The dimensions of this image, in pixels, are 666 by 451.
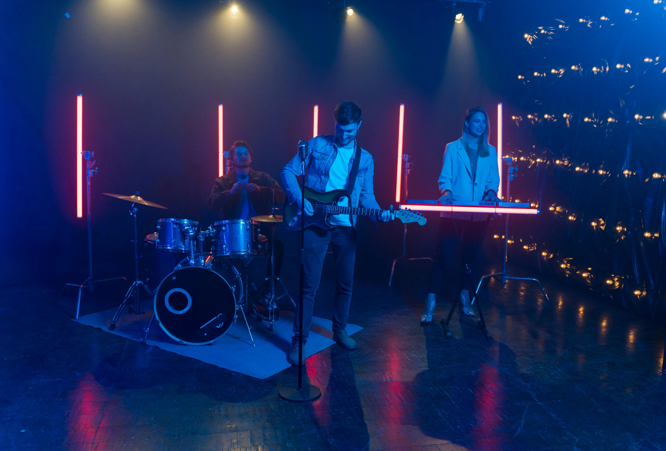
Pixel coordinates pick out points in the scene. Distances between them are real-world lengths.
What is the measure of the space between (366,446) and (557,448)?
0.89 metres

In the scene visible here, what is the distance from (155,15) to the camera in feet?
19.4

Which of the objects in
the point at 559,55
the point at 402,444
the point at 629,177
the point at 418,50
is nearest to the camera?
the point at 402,444

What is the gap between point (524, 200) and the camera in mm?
6430

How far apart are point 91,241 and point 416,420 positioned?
4664 millimetres

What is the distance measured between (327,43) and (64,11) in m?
3.21

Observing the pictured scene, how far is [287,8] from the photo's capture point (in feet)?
20.8

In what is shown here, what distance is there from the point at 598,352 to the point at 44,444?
3.50 m

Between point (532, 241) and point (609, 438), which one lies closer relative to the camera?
point (609, 438)

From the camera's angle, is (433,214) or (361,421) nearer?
(361,421)

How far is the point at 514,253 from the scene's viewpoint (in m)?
6.70

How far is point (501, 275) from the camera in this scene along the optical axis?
521cm

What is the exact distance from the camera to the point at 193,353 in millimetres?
3295

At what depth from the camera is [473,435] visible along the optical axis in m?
2.29

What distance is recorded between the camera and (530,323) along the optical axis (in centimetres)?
410

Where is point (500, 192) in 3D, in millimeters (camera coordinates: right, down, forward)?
(2198, -432, 6199)

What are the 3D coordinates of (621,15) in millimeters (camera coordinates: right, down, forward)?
(2824, -2053, 4609)

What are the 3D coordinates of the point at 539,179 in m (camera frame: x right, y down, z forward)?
(2.64, -0.58, 6.02)

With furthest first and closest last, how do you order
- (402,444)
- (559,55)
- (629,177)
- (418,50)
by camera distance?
(418,50)
(559,55)
(629,177)
(402,444)

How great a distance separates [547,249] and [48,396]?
535 cm

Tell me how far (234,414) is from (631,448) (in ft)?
6.33

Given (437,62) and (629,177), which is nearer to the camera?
(629,177)

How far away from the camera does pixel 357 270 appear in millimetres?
6191
